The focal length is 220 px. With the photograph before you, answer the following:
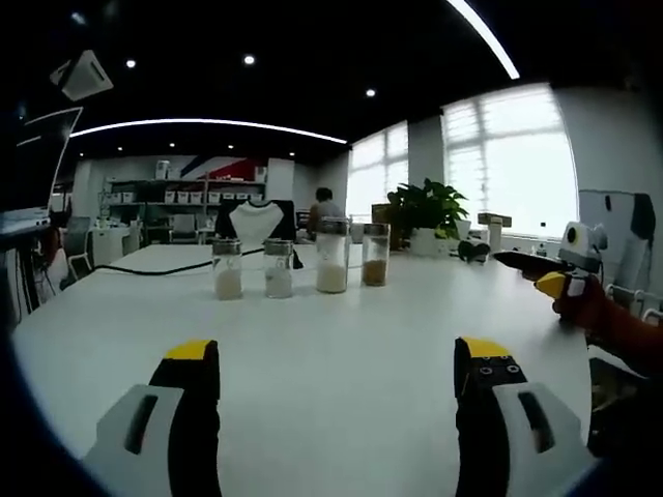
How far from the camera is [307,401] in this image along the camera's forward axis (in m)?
0.117

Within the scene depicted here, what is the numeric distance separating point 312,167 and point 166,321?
5916 mm

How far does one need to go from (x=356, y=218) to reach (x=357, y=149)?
1484mm

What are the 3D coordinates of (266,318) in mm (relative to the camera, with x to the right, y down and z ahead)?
(-86, 86, 243)

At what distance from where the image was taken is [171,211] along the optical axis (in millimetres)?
3849

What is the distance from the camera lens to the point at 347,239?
36.1 centimetres

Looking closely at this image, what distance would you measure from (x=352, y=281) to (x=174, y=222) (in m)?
4.388

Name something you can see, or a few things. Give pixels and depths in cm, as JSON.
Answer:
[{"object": "potted plant", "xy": [427, 210], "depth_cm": 91.7}, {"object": "white table", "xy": [311, 362], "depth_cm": 16.5}]

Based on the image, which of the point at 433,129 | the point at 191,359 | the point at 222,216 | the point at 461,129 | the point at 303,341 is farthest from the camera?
the point at 433,129

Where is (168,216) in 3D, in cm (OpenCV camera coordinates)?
(-385.0, -68.0, 380.0)

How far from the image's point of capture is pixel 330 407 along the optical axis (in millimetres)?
114

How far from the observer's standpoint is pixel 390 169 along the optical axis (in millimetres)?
3413

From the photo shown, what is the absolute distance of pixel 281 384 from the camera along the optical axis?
5.19 inches

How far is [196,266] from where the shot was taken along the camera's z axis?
1.244 feet

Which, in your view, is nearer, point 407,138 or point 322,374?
point 322,374

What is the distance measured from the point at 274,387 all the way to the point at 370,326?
14.4 centimetres

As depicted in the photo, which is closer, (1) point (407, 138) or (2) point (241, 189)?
(1) point (407, 138)

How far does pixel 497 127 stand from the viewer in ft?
5.698
